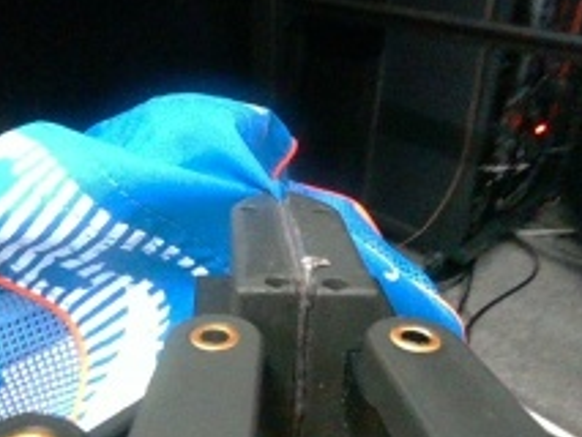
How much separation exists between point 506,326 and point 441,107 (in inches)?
23.36

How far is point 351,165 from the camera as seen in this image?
1537 millimetres

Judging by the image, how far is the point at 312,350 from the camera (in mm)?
84

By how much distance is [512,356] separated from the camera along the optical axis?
1.486 meters

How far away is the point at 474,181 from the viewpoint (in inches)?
59.80

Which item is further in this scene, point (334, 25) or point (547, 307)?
point (547, 307)

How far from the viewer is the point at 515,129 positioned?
6.212ft

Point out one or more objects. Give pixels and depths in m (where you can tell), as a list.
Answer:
- grey floor (569,329): 1.600 m
- blue fabric cap (53,260)

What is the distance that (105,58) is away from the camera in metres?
1.152

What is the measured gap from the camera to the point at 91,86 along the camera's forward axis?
116.1cm

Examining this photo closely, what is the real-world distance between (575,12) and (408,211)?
2.632 feet

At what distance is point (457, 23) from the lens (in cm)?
106.9

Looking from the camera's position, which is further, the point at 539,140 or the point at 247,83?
the point at 539,140

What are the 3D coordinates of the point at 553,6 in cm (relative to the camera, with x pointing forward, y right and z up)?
(176.1, 73.0, 59.6)

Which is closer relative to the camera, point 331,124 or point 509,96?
point 331,124

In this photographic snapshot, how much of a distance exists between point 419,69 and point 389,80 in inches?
2.86

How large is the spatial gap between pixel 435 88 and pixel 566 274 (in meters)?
0.773

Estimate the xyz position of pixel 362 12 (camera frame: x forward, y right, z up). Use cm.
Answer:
(120.0, 13.7, 40.9)
